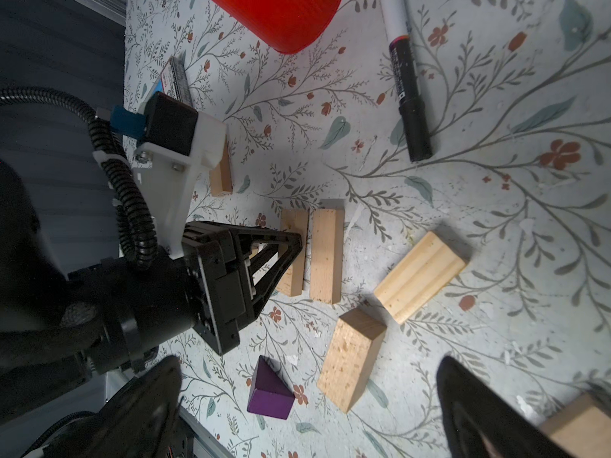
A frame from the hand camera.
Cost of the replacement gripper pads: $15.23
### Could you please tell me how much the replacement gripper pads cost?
$15.23

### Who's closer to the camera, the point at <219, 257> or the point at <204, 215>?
the point at <219, 257>

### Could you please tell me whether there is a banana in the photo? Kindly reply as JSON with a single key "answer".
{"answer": "no"}

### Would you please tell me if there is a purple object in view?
Yes, there is.

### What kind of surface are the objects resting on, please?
A light surface with a floral pattern

